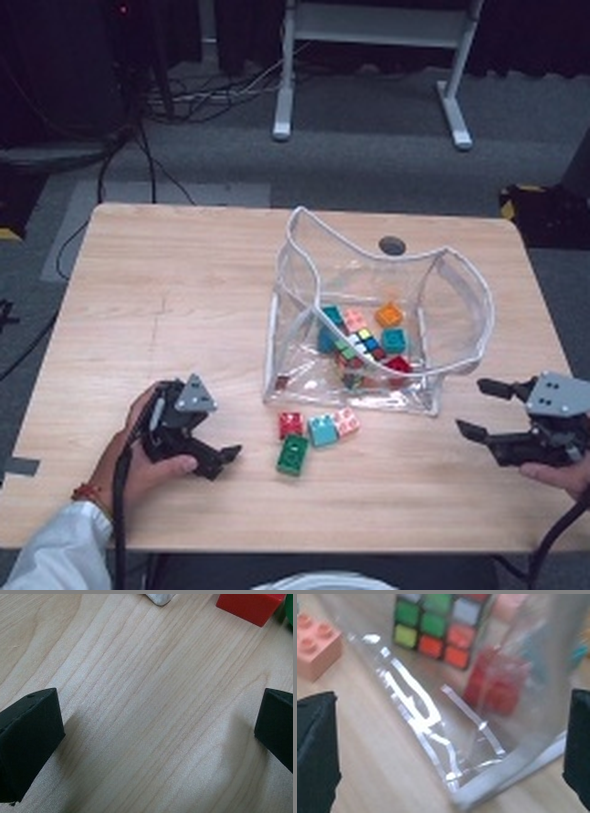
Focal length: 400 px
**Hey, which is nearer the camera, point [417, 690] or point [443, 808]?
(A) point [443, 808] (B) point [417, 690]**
(A) point [443, 808]

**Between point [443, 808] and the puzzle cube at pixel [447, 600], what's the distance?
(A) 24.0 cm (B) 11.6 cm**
(B) 11.6 cm

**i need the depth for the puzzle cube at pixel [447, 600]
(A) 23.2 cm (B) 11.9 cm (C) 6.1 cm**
(A) 23.2 cm

